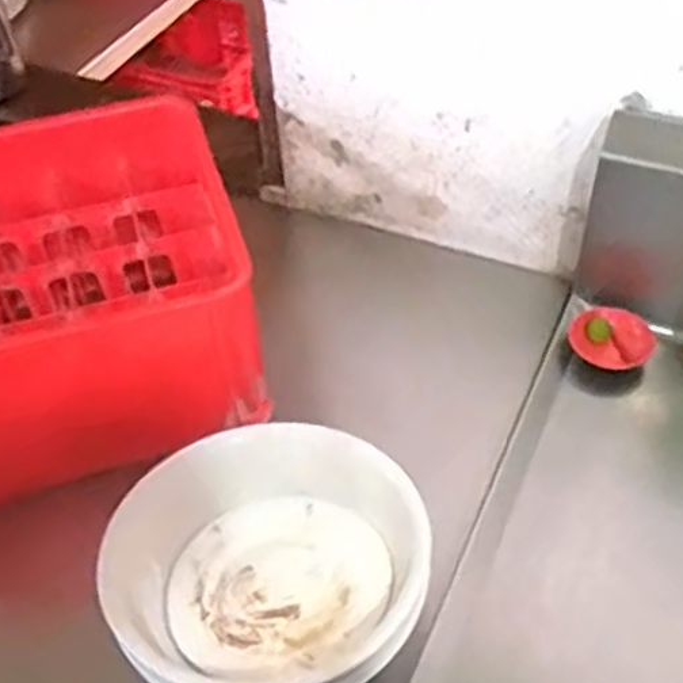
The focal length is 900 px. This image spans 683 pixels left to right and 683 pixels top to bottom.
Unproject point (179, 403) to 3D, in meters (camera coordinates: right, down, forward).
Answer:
(-0.170, 0.065, 0.952)

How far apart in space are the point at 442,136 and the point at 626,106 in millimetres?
235

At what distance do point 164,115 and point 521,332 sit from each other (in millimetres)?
470

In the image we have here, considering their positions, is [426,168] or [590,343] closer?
[590,343]

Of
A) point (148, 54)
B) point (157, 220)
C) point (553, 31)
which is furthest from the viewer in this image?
point (148, 54)

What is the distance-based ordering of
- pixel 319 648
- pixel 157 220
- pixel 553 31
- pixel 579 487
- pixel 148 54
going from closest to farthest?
1. pixel 319 648
2. pixel 579 487
3. pixel 553 31
4. pixel 157 220
5. pixel 148 54

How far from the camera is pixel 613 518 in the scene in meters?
0.825

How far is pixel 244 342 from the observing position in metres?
0.911

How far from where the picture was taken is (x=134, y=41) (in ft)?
5.908

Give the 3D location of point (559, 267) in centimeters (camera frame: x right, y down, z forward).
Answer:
(25.7, -8.7, 104.8)

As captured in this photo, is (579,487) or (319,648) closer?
(319,648)

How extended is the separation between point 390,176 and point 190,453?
46.3cm

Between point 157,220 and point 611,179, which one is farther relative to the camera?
point 157,220

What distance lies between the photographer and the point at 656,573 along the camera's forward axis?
0.779 m

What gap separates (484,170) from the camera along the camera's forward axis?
1047 mm

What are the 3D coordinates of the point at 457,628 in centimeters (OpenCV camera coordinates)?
(9.8, 24.3, 75.8)

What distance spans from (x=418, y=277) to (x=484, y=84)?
0.253 m

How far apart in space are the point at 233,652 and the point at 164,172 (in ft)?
1.772

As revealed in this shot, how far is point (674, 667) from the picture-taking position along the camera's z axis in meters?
0.721

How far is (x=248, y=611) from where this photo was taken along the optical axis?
30.06 inches

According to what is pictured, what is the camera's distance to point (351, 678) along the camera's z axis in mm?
686

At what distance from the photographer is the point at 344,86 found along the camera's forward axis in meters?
1.054

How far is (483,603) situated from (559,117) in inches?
20.81
